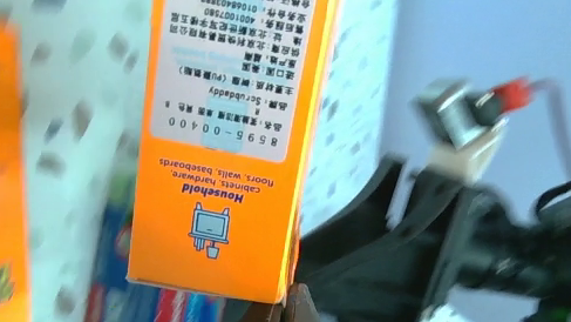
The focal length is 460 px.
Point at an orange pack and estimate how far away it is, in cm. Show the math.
Pixel: (247, 0)
Opposite edges: (147, 89), (315, 117)
Span in pixels = √((315 - 147)² + (117 - 89)²) = 170 px
True span ≈ 3.8 cm
Distance from the camera = focal length × true span / span in pixels = 460 × 3.8 / 170 = 10.3 cm
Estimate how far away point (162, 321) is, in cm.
28.4
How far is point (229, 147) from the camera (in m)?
0.11
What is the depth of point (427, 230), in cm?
27.7
